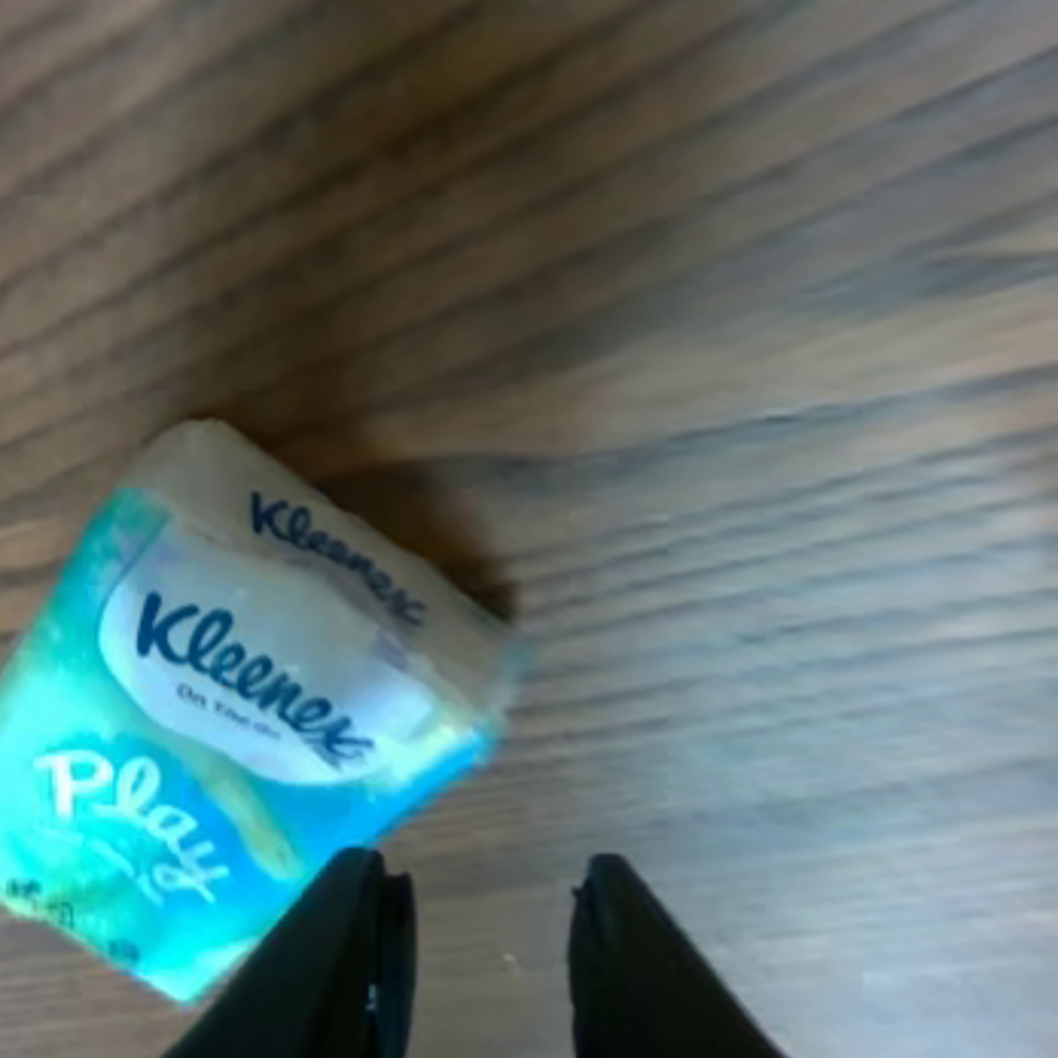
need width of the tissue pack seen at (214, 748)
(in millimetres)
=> 48
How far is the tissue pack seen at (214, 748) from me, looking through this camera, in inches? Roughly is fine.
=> 5
